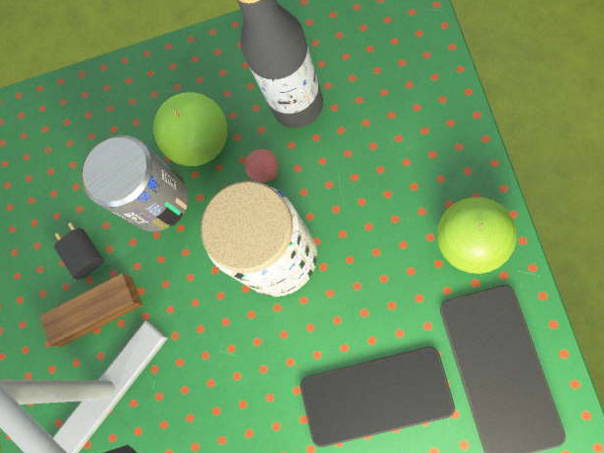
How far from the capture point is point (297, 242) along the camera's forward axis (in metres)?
0.526

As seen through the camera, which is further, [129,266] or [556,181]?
[556,181]

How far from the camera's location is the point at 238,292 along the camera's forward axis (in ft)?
2.114

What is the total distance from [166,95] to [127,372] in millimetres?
324

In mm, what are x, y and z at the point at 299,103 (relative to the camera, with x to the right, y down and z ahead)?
(-3, -128, 624)

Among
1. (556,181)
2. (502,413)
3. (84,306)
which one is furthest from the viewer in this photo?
(556,181)

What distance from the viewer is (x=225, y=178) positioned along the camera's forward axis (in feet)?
2.230

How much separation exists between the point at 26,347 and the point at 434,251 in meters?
0.461

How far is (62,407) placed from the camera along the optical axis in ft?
2.118

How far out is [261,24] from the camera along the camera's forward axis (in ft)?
1.663

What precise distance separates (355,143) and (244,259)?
8.84 inches

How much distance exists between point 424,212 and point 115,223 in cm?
34.9

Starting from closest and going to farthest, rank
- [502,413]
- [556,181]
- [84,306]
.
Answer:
[502,413], [84,306], [556,181]

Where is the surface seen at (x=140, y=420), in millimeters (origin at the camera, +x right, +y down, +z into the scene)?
(-169, 204, 628)

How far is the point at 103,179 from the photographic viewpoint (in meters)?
0.581

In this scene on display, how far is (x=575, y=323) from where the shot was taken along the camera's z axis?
125.5 cm

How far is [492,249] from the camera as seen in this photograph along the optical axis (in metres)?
0.550

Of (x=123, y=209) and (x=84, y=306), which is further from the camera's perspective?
(x=84, y=306)

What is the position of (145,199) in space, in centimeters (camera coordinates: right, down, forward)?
(-15.3, -2.7, 58.9)

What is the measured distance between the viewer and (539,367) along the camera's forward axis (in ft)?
1.865

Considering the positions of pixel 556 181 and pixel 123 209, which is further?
pixel 556 181

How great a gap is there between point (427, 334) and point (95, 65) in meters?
0.513

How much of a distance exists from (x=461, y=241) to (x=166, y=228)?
32.0 centimetres
